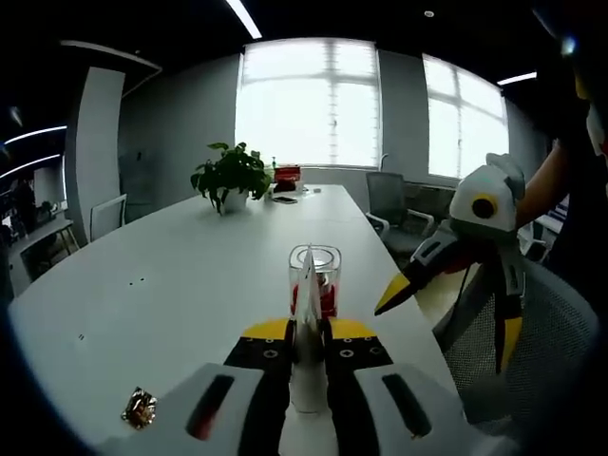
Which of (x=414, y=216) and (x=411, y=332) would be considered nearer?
(x=411, y=332)

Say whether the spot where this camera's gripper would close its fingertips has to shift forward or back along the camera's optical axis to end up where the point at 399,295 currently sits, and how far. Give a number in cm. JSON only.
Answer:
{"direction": "forward", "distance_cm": 5.6}

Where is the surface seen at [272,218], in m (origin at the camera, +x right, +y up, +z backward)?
(-0.153, 0.039, -0.829)

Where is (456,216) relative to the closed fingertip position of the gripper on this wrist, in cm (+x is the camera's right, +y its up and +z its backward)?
(15.3, 6.2, -4.0)

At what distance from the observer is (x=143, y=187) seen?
93.24 inches

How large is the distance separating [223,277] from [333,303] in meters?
0.32

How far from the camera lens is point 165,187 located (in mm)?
2384

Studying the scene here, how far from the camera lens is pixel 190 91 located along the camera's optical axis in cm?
197.4

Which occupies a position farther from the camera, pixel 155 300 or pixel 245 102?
pixel 245 102

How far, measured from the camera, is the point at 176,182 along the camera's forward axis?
2.37 m

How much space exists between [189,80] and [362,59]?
7.921 ft

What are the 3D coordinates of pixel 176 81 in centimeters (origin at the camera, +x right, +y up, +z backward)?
(-199.0, 219.3, -189.8)

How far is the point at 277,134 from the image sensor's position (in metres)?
2.26

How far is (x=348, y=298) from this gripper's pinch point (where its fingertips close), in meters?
0.25

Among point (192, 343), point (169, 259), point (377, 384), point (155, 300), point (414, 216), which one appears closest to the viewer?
point (377, 384)

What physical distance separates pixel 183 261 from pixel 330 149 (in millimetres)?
2195

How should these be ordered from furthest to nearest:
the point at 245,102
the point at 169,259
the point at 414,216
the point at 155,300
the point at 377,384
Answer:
the point at 245,102, the point at 414,216, the point at 169,259, the point at 155,300, the point at 377,384

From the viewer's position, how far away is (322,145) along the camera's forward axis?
2.29 metres

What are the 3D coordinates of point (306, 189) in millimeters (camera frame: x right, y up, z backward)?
(-19, 290, -1522)

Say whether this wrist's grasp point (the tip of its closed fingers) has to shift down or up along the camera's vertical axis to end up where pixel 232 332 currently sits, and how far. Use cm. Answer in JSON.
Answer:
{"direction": "down", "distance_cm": 10.9}

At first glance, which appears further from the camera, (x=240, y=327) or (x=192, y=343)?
(x=240, y=327)

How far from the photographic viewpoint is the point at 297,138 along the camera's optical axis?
7.441 ft

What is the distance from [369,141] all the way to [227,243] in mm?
2233

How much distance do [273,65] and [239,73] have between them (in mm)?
446

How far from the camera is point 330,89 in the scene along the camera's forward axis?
204.2 centimetres

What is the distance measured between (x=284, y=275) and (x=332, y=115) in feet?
7.51

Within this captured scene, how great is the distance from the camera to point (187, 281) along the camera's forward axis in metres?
0.37
